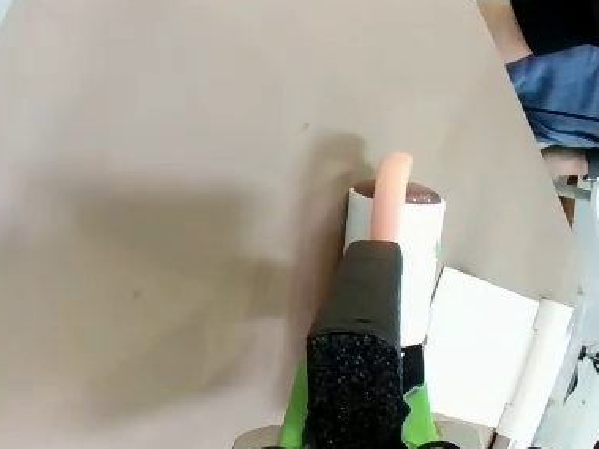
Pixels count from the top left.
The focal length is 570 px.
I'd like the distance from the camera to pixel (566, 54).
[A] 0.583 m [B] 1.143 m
[A]
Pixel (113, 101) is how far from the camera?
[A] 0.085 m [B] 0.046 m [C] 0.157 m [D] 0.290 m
[C]
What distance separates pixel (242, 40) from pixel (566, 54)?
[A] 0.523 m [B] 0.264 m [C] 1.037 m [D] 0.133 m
[A]
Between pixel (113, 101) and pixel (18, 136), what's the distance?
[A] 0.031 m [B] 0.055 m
[A]
